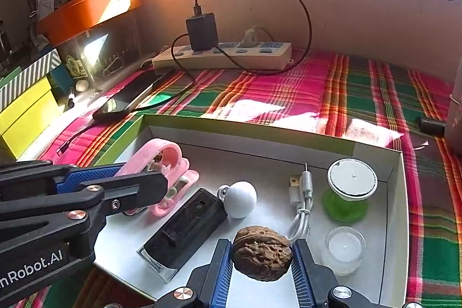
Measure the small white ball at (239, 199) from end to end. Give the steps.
Physical size ≈ 2.5 cm
Opposite edges: (236, 182), (244, 217)
Size in pixels = sqrt((244 - 236)^2 + (217 - 182)^2) = 36 px
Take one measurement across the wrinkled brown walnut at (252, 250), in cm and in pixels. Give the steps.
Physical size ≈ 2.8 cm
Opposite edges: (233, 243), (289, 264)
Size in pixels = sqrt((289 - 233)^2 + (264 - 243)^2) = 60 px
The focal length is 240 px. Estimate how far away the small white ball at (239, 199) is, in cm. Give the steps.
Distance = focal length * physical size / size in pixels = 240 * 2.5 / 36 = 16.7 cm
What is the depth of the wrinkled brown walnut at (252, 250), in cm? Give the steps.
Distance = focal length * physical size / size in pixels = 240 * 2.8 / 60 = 11.2 cm
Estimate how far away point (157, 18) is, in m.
0.444
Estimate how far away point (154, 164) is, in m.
0.137
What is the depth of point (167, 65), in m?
0.389
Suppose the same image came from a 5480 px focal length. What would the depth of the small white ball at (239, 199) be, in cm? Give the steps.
Distance = focal length * physical size / size in pixels = 5480 * 2.5 / 36 = 380.6 cm
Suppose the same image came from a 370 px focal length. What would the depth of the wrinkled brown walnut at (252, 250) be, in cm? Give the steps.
Distance = focal length * physical size / size in pixels = 370 * 2.8 / 60 = 17.3 cm
